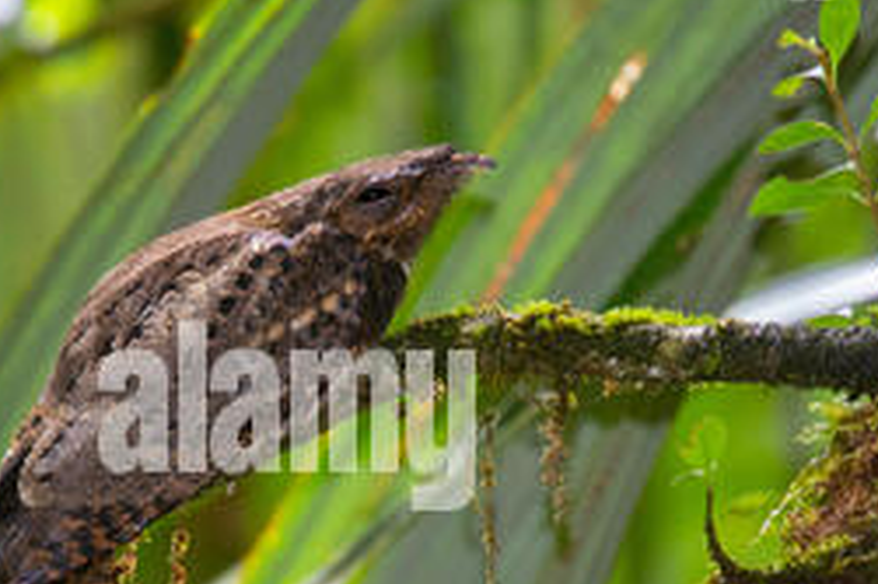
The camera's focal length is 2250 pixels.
Now find how far the leaf sprig at 848,138 is from the small green leaf at 806,194. I need it in centimeters. 2.6 cm
Give me the depth of the small green leaf at 806,194. I need it in centimeters. 73.5 cm
If I'm looking through this camera, how far away is the leaf sprig? I need it in centimeters. 74.3 cm
Tell me the distance between the camera and the point at 215,68. I need it in centimeters. 83.6 cm
